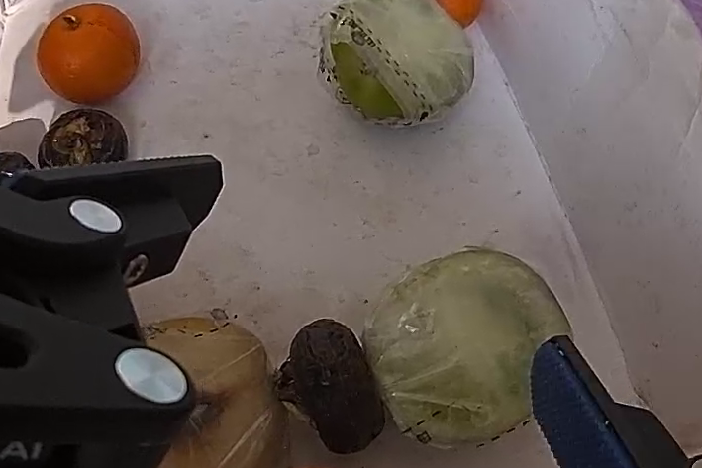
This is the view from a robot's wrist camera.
Does the dark brown fruit @ <326, 377> surpass 3.9 centimeters in width?
Answer: No.
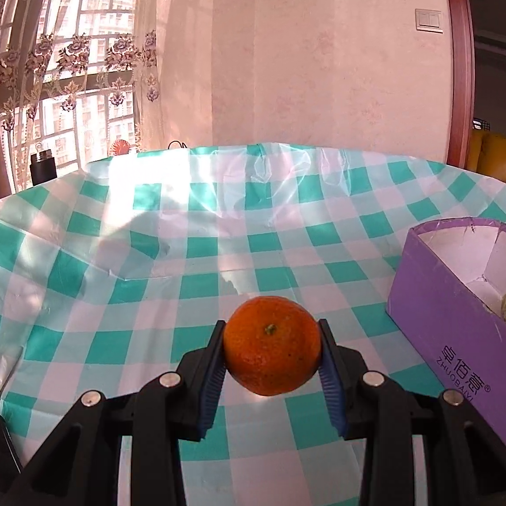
Does the orange surpass 2 centimeters in width?
Answer: Yes.
